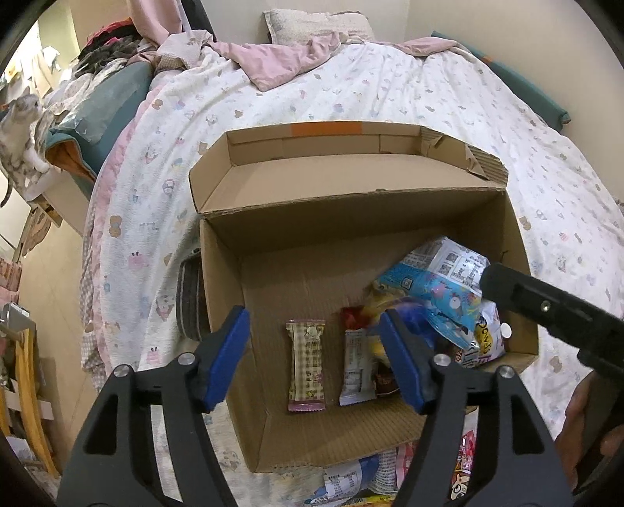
The depth of the spot at pixel (x=348, y=347) is 0.225m.
Along the camera's viewing axis, the checked wrapped bar at (x=306, y=367) is 0.212m out.
The distance from the checked wrapped bar at (x=306, y=367) to the patterned white bedsheet at (x=390, y=86) is 0.669m.
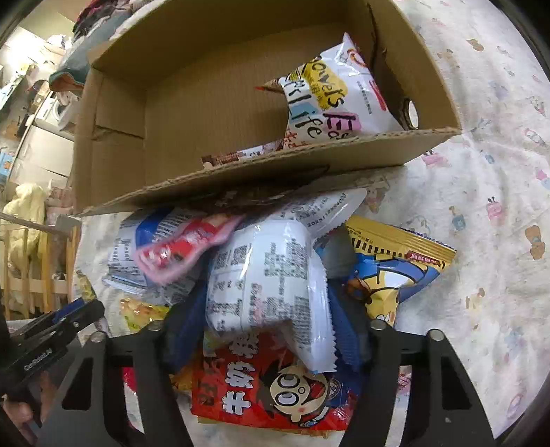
The depth of the white printed snack bag at (x=268, y=275) is 0.087m.
Along the camera's viewing axis, the red cartoon pack at (x=268, y=394) is 0.111m out.
The distance from the red cartoon pack at (x=268, y=394) to the white chips bag at (x=330, y=97) is 0.187m.
